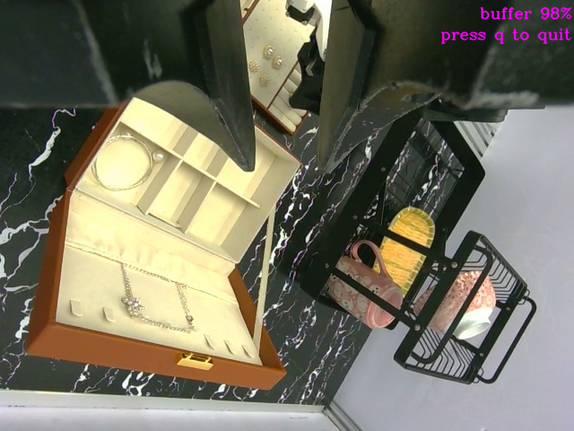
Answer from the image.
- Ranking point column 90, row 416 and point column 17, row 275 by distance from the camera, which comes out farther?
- point column 90, row 416
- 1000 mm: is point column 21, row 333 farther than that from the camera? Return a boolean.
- false
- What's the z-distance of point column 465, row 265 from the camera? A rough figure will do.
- about 485 mm
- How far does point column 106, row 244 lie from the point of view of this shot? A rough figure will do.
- about 347 mm
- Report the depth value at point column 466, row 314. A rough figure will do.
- about 454 mm
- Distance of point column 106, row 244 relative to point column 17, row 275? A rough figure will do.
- about 138 mm
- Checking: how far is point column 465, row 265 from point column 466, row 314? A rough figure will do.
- about 69 mm
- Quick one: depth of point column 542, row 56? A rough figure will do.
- about 31 mm
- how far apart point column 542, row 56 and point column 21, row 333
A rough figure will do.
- about 533 mm
